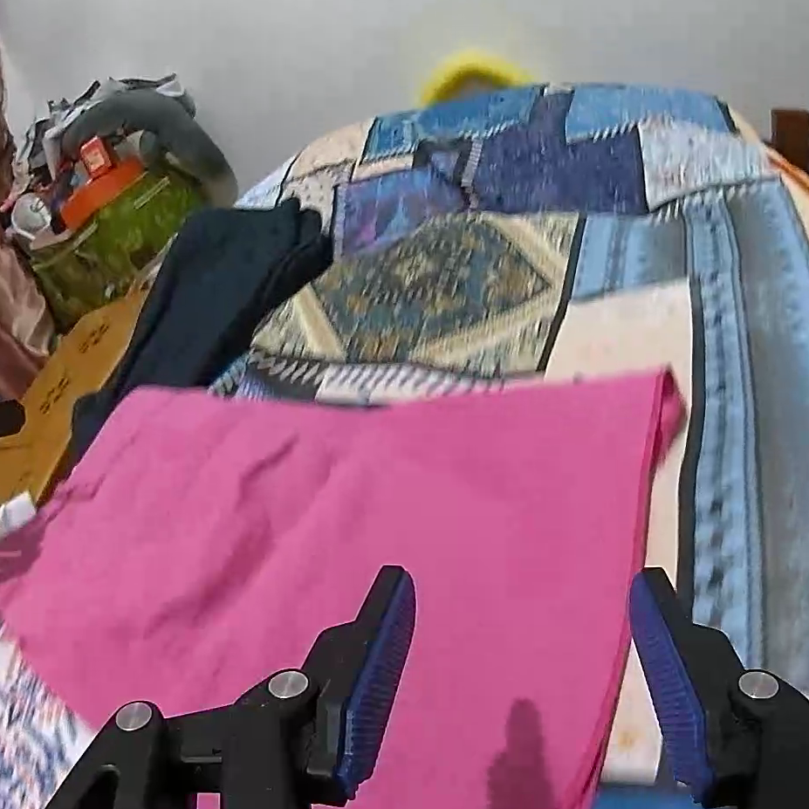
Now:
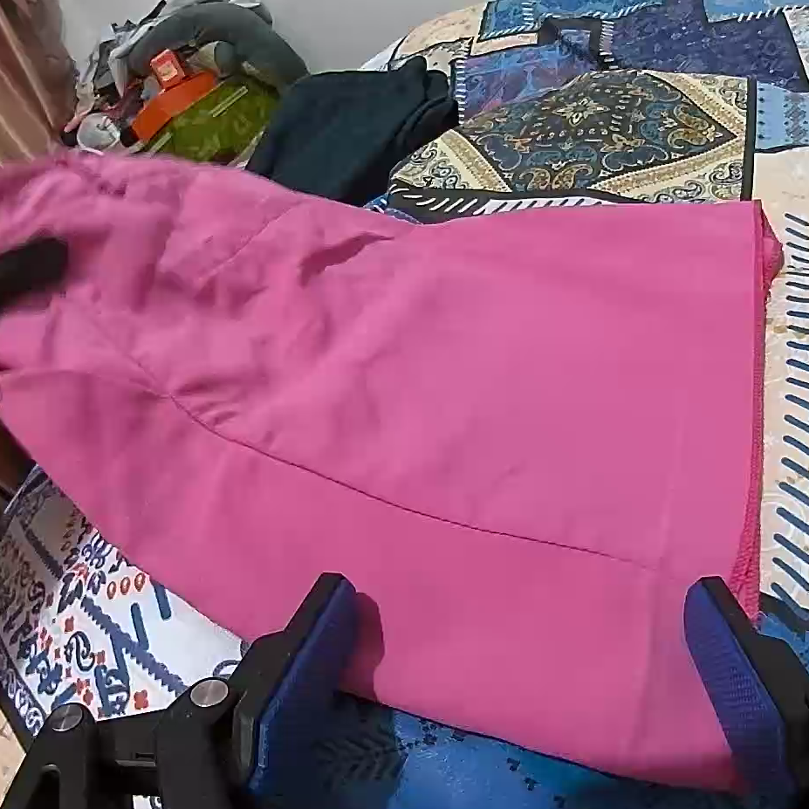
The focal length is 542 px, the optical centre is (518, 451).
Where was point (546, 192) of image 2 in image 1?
[373, 360]
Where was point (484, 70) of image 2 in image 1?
[362, 197]
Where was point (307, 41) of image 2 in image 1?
[227, 132]
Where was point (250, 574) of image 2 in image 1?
hidden
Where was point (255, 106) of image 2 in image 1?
[176, 197]
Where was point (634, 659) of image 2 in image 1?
hidden
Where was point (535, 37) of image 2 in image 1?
[411, 159]
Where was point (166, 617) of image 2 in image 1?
[76, 736]
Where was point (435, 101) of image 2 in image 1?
[305, 244]
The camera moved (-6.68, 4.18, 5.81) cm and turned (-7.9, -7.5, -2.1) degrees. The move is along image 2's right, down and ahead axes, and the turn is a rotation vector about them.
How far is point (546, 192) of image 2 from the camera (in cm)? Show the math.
Same point in image 1: (373, 360)
Lens distortion: too large to triangulate
Depth by eye ≈ 30.0 cm
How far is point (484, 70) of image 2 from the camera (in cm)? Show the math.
Same point in image 1: (362, 197)
Lens distortion: too large to triangulate
Depth by eye ≈ 53.1 cm
